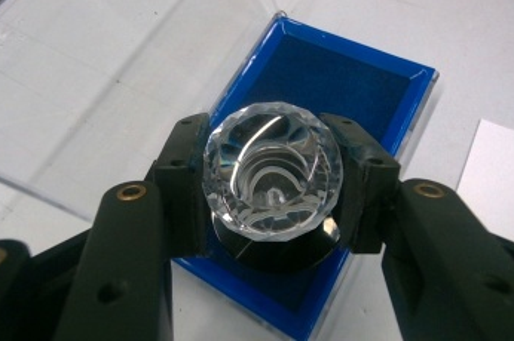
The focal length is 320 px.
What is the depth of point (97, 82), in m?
0.19
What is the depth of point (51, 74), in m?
0.20
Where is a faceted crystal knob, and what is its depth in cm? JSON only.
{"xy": [272, 162], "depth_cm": 10.0}
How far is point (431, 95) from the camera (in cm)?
16.1
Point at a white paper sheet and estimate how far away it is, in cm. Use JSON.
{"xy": [511, 181], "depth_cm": 14.1}
